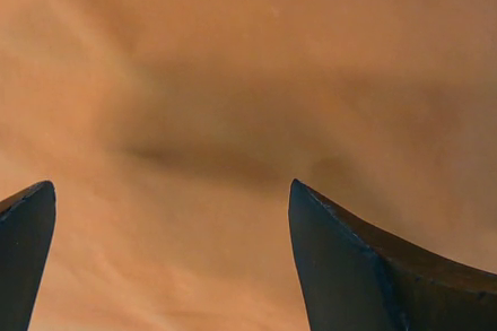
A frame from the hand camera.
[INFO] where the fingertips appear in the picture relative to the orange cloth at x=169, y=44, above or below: below
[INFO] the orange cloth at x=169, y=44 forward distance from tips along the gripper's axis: 41 mm
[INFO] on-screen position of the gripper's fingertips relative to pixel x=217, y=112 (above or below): below
